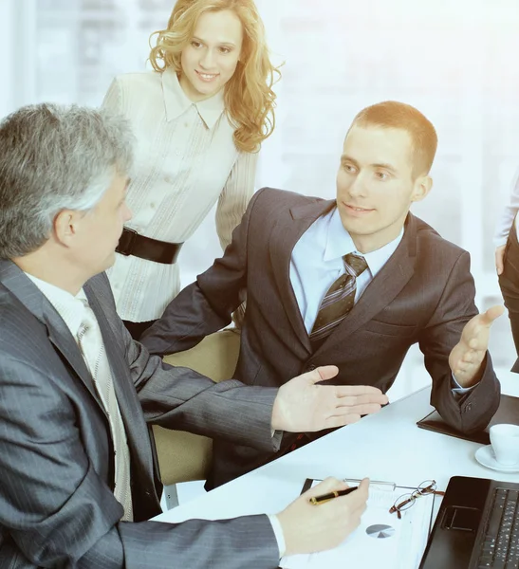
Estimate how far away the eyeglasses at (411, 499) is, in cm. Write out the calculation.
Endpoints: (388, 512), (436, 487)
True size ~ 9.2 cm
Apparent size = sqrt((436 - 388)**2 + (512 - 487)**2) = 54 px
Focal length ~ 820 px
Depth = focal length * true size / apparent size = 820 * 9.2 / 54 = 139.7 cm
